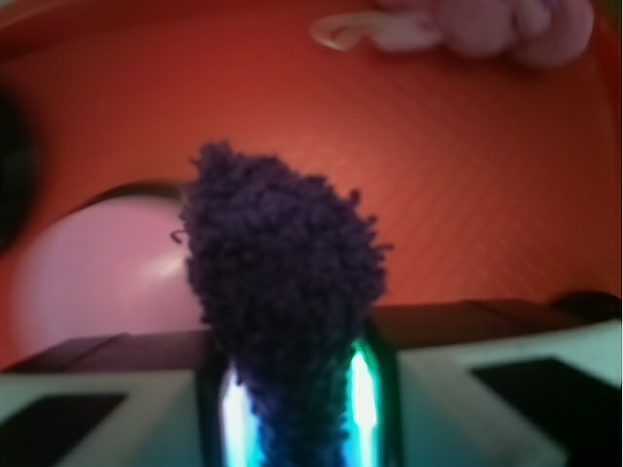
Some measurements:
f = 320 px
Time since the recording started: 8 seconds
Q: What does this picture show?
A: A fuzzy dark purple object is held between the jaws of a gripper above a red-orange surface with a few other items on it.
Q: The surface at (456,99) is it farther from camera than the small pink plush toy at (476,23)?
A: yep
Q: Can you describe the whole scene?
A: A gripper at the bottom of the view holds a fuzzy, dark purple object, with bright bluish and green light showing beside it. Behind it is a red-orange surface with a smooth, rounded pink object on the left and a lumpy pink object at the top right. A dark object is partly visible at the left edge, and the background is blurry.
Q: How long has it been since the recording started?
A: 8 seconds
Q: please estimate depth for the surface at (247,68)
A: 12.5 cm
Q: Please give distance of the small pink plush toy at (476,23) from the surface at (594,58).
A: 8.7 cm
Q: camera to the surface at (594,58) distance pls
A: 13.6 cm
